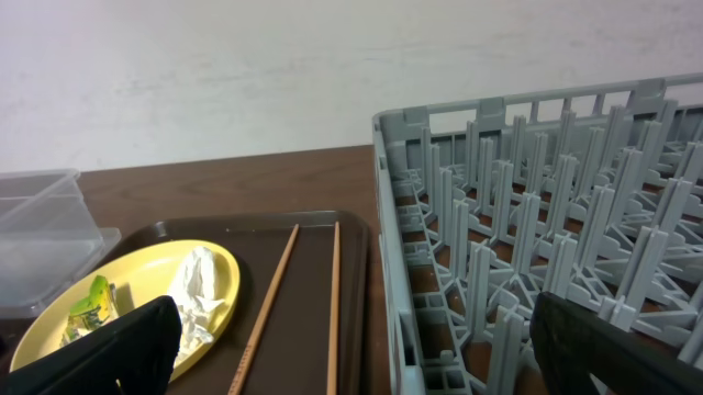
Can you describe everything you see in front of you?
A dark tray on a brown wooden surface holds a yellow plate with a crumpled white tissue and a colorful wrapper on it, along with two thin wooden sticks. A clear plastic container is on the left, and a large grey dish rack with rows of upright prongs is on the right. Behind them is a plain pale wall, and your two dark gripper jaws show at the bottom edges.
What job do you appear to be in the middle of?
It looks like clearing up after a meal, perhaps moving used tableware into the dish rack, though the photo alone doesn't confirm it.
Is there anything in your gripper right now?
No, your gripper's jaws are open and nothing can be seen held between them.
Give me the depth of the chopsticks at <275, 290>. [centimetres] Tell me briefly.
33.4 cm or so.
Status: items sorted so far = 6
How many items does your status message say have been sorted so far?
The status message says 6 items have been sorted so far.
